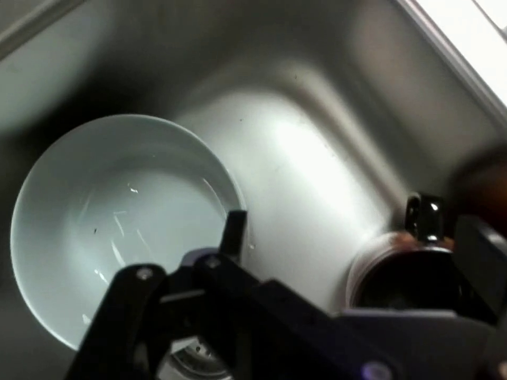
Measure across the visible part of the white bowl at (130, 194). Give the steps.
True size ≈ 16.4 cm
Opposite edges: (17, 281), (203, 144)
Apparent size = √((203 - 17)² + (281 - 144)²) = 231 px
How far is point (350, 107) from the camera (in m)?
0.34
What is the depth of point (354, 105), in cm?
33.5
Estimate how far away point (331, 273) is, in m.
0.34
